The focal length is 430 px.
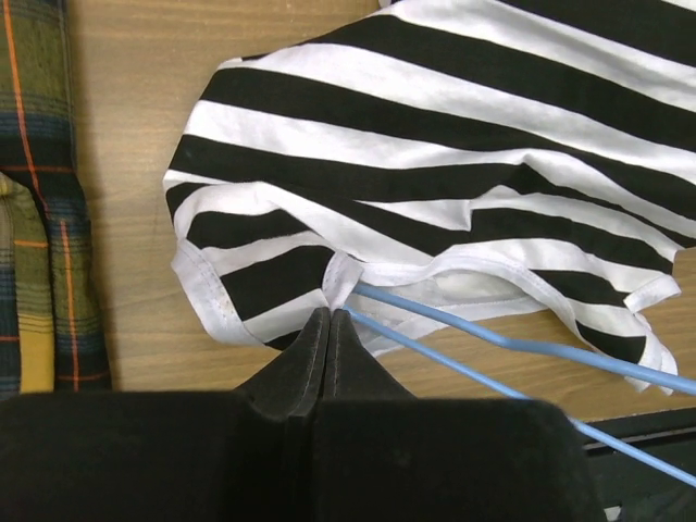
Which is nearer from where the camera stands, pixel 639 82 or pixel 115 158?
pixel 639 82

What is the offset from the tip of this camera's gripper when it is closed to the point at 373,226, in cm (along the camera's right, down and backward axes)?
(1.9, -4.0, -8.1)

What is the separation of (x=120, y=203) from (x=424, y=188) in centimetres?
17.0

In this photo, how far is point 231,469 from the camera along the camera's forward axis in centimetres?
3.9

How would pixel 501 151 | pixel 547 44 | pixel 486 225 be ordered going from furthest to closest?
pixel 486 225 > pixel 501 151 > pixel 547 44

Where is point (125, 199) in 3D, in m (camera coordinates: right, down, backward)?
(-0.126, -0.037, -0.236)

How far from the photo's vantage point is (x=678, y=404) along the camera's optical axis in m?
0.344

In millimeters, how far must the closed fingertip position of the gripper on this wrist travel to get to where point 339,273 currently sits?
18

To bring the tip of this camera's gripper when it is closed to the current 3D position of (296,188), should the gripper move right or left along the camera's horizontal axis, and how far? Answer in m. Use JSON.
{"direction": "left", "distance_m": 0.023}

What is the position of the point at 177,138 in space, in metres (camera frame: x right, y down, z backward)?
(-0.097, -0.071, -0.237)

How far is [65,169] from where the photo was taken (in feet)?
0.688

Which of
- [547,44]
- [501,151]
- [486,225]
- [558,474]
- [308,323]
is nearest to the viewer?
[558,474]

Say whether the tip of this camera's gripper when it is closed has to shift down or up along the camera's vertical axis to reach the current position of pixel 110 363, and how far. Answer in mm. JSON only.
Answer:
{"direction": "down", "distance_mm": 38}

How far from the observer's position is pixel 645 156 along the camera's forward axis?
225 mm

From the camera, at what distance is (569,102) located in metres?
0.216

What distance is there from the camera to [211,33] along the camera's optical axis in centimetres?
23.4

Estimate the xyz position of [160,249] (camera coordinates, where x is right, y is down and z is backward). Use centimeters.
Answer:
(-10.9, -0.9, -24.3)

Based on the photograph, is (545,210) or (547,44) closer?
(547,44)

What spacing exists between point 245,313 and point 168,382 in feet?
0.396

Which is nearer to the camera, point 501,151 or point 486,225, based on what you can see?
point 501,151

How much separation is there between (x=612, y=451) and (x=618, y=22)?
312 mm

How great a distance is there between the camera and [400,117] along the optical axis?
22.0cm

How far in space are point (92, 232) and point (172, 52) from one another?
0.108m

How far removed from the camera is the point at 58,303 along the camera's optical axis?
218 millimetres

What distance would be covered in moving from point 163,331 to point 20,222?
9.0cm

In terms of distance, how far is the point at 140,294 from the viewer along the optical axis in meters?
0.244

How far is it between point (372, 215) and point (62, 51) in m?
0.175
